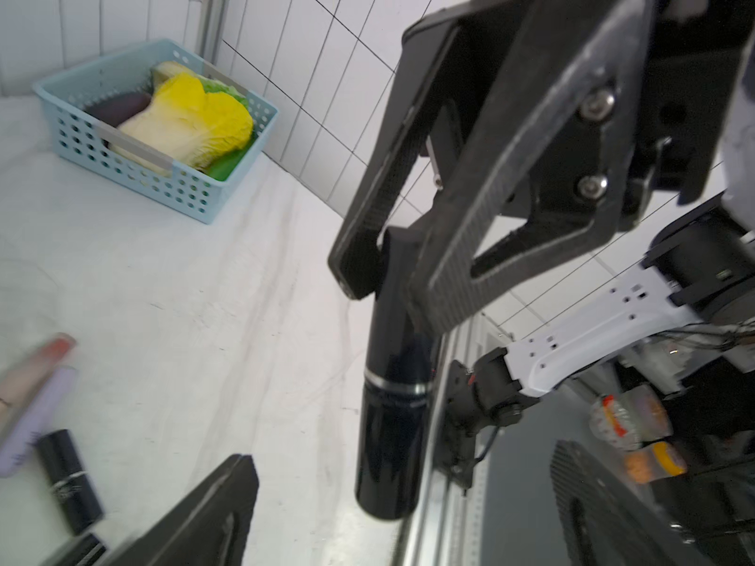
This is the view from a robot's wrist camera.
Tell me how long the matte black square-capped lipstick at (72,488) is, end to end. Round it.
7cm
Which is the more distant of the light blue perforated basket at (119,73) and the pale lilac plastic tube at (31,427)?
the light blue perforated basket
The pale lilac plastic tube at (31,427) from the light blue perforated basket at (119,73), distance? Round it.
46cm
